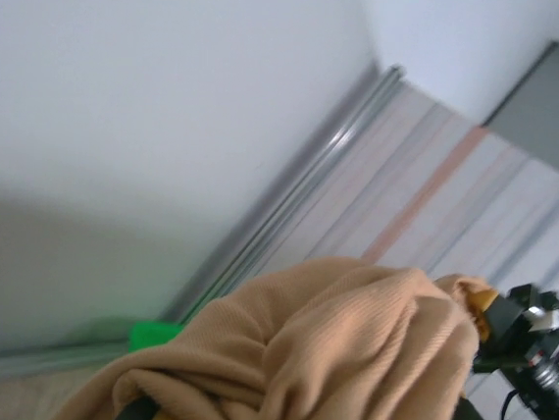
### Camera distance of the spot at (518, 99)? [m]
1.973

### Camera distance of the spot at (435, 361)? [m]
0.070

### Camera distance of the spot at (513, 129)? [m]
1.958

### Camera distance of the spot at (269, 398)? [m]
0.062

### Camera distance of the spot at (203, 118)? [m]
0.718

